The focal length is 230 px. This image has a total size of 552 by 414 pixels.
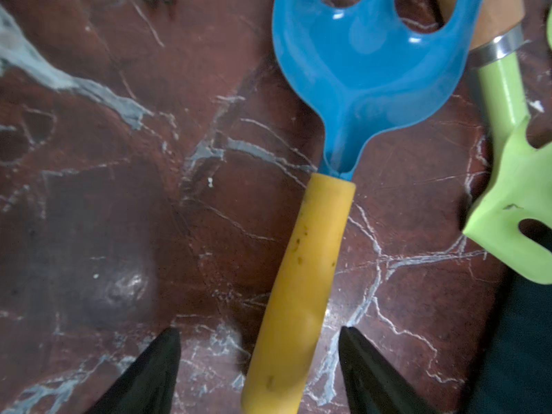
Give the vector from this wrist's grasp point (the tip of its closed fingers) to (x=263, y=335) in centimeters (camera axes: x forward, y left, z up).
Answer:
(0.0, -0.2, 0.1)

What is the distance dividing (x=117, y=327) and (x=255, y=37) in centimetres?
12.9

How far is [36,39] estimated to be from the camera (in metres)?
0.075

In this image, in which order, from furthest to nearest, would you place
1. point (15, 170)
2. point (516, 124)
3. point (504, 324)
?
1. point (504, 324)
2. point (516, 124)
3. point (15, 170)

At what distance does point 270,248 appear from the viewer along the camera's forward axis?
0.109 meters

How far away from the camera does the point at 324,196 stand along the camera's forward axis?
3.38 inches

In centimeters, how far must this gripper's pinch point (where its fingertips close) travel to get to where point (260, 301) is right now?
1.8

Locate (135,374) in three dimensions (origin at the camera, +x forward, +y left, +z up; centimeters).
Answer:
(6.5, 4.1, -4.6)

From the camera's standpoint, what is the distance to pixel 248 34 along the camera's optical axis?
0.307 ft

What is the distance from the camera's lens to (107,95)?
83 millimetres

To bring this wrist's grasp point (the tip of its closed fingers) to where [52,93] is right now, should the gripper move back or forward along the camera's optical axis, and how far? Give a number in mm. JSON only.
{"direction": "back", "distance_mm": 17}

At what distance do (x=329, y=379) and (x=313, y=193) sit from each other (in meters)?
0.102

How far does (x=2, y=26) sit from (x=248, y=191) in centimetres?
10.1

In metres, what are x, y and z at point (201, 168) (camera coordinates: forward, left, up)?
(0.096, 0.032, 0.015)

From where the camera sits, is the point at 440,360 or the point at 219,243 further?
the point at 440,360

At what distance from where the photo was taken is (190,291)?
0.102 metres

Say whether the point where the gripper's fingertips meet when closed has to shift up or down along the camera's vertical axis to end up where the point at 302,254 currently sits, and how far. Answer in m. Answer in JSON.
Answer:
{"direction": "up", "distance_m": 0.033}

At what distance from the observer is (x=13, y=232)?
8.1 centimetres

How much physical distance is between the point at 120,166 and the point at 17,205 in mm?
39

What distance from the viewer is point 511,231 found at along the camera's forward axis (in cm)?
12.8

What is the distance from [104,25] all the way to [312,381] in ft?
0.580

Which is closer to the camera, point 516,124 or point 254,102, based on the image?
point 254,102

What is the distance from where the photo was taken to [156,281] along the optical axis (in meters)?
0.097

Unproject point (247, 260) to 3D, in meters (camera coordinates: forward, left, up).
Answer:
(0.107, 0.014, -0.023)

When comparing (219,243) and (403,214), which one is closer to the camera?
(219,243)

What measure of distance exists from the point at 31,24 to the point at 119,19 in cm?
2.9

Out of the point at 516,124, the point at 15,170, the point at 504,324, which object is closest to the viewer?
the point at 15,170
